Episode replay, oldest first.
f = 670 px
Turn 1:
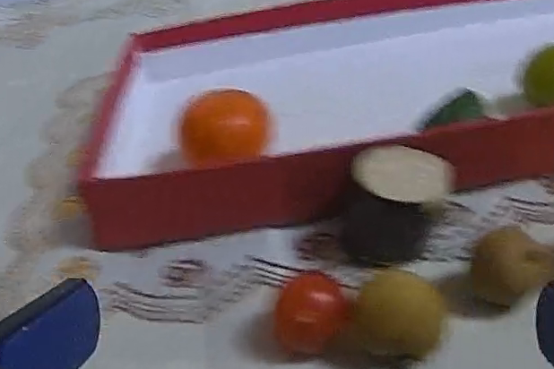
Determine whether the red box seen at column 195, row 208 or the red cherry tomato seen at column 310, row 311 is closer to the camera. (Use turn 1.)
The red cherry tomato is nearer.

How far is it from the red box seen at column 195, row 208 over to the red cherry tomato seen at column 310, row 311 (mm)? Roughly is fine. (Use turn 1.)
~80 millimetres

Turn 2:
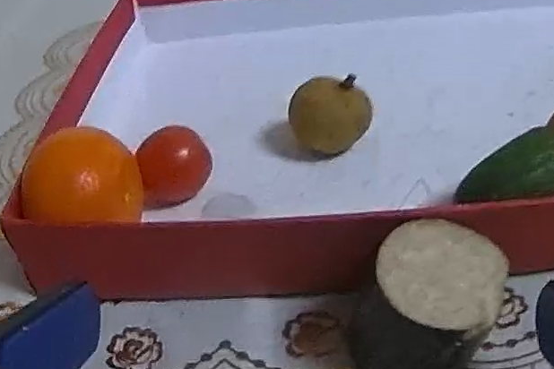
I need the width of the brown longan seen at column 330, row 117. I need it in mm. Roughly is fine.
It's about 30 millimetres across.

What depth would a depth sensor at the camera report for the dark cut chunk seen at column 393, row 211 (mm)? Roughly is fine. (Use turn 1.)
The dark cut chunk seen at column 393, row 211 sits about 221 millimetres away.

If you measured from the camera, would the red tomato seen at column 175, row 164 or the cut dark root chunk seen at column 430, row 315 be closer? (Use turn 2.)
The cut dark root chunk.

